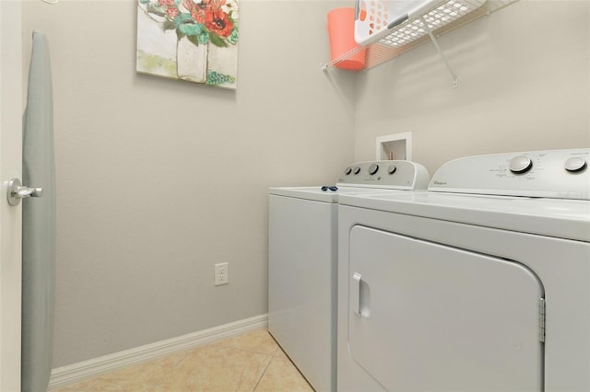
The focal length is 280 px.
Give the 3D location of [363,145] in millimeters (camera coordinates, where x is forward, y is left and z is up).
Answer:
(1896, -466, 341)

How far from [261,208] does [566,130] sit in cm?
136

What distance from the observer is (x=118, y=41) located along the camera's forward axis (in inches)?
48.6

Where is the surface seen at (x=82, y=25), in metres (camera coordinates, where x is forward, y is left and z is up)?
(1.16, 0.88, 0.71)

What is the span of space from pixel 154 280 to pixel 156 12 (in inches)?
49.1

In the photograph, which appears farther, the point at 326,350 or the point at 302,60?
the point at 302,60

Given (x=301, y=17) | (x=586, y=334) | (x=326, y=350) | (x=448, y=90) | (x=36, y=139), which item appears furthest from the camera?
(x=301, y=17)

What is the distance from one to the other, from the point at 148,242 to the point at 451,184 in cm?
137

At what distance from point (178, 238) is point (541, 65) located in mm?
1719

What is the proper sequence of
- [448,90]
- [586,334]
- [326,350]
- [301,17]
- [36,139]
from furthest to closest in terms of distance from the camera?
[301,17] > [448,90] > [326,350] > [36,139] > [586,334]

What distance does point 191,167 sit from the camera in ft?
4.65

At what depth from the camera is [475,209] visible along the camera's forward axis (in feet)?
1.91

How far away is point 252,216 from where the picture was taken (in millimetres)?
1592

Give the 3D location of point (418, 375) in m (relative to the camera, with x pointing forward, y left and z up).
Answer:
(0.70, -0.31, -0.45)

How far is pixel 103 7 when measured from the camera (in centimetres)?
119

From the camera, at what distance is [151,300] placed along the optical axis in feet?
4.44

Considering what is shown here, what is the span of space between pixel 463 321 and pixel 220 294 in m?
1.23

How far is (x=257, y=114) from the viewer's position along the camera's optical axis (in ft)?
5.22

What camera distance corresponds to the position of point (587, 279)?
0.43 m

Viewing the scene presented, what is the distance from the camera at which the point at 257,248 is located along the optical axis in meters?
1.62

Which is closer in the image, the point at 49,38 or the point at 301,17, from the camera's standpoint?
the point at 49,38

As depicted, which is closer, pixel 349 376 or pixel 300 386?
pixel 349 376

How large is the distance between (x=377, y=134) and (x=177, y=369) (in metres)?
1.68
